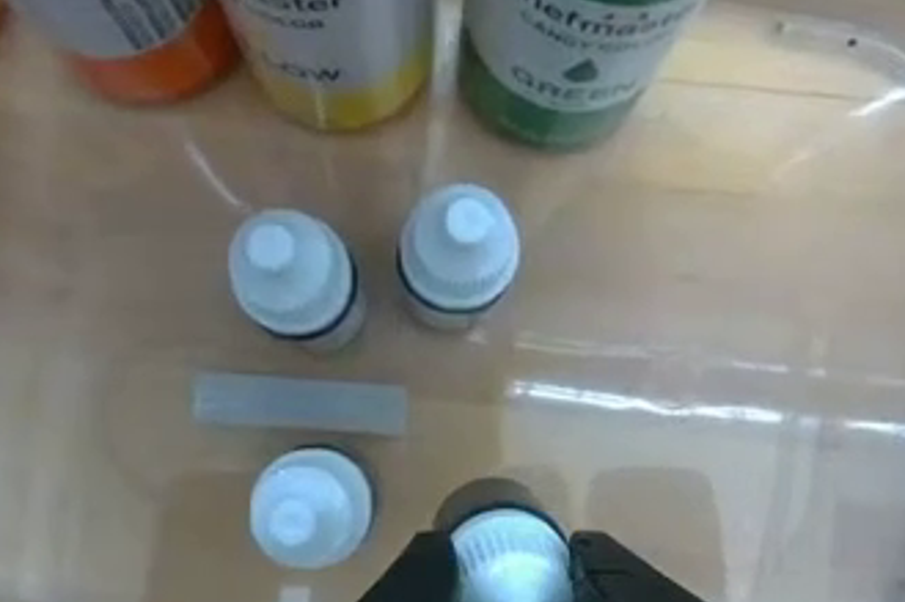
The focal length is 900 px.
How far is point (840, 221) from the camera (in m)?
0.172
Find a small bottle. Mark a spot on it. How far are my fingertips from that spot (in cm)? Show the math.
Where the fingertips would meet: at (528, 584), depth ≈ 10.9 cm
Small bottle: at (292, 270), depth ≈ 12.6 cm
Forward = object depth - fingertip depth = 12.6 - 10.9 = 1.7 cm
Right of the fingertips ≈ -3.1 cm
Down from the fingertips ≈ -4.1 cm
Total distance = sqrt(forward^2 + right^2 + down^2) = sqrt(1.7^2 + (-3.1)^2 + (-4.1)^2) = 5.4 cm
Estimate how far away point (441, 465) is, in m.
0.169
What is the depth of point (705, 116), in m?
0.171
